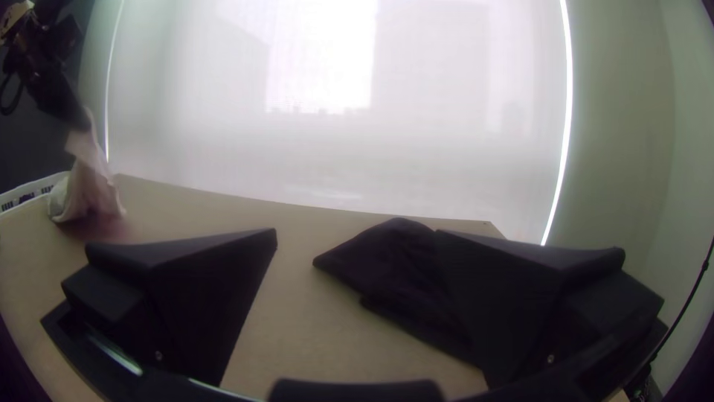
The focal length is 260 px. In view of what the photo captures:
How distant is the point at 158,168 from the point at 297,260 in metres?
0.785

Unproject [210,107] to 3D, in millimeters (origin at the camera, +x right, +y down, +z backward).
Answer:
(-455, -196, -683)

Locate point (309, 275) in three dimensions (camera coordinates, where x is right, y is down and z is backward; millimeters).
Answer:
(-65, 140, -318)

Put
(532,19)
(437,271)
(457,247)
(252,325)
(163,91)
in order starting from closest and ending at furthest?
(457,247) < (252,325) < (437,271) < (532,19) < (163,91)

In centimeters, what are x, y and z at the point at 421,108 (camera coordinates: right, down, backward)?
(16.2, -15.8, -62.2)

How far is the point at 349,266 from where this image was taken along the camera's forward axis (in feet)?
1.034

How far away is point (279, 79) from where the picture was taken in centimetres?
64.6

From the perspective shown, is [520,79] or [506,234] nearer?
[520,79]

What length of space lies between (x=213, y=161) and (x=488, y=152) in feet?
2.671

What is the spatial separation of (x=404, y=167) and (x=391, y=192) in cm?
7.5

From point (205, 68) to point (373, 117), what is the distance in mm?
557

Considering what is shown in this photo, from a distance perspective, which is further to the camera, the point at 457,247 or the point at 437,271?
the point at 437,271

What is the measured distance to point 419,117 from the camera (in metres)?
0.627

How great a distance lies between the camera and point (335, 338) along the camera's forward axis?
21.5 centimetres

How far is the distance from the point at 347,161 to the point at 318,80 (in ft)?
0.748

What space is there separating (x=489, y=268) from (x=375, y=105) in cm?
60.1

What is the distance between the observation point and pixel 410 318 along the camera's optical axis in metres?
0.234

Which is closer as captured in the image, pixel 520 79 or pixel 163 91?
pixel 520 79

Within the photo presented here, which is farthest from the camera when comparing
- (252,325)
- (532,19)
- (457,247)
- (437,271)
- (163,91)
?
(163,91)

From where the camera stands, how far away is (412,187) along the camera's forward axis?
66.3cm

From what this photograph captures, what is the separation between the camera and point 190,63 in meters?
0.662

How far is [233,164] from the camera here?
71.0cm

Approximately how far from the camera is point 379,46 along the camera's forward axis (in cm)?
60.0
